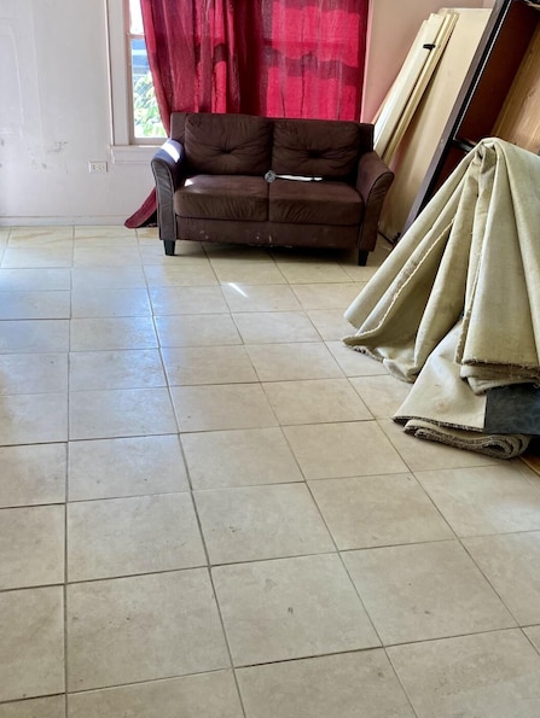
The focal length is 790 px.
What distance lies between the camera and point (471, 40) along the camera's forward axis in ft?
16.9

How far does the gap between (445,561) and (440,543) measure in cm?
10

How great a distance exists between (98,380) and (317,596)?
1.67m

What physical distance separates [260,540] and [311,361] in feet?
4.79

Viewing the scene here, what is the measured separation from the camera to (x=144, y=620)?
2.15 m

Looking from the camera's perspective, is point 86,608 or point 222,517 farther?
point 222,517

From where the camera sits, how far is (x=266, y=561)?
7.92 ft

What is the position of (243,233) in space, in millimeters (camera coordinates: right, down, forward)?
(-169, -807, 5171)

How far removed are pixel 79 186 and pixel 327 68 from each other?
78.1 inches

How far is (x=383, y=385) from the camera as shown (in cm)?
363

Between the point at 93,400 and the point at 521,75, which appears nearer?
the point at 93,400

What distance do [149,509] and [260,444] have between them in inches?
23.6

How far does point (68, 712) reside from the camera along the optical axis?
6.07ft

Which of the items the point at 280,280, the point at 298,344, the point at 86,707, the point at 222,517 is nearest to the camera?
the point at 86,707

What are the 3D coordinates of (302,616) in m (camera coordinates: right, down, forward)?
(0.09, 0.73, 2.19)

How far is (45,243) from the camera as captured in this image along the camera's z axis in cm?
547

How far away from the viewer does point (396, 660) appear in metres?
2.05

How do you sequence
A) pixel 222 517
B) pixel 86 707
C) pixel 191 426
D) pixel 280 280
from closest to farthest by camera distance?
pixel 86 707 → pixel 222 517 → pixel 191 426 → pixel 280 280

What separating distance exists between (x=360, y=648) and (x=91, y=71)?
4.70 meters

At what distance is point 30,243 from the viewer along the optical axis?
545 cm

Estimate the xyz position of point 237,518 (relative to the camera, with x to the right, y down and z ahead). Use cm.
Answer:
(-11, 54, 262)

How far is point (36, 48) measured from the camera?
5.50 m
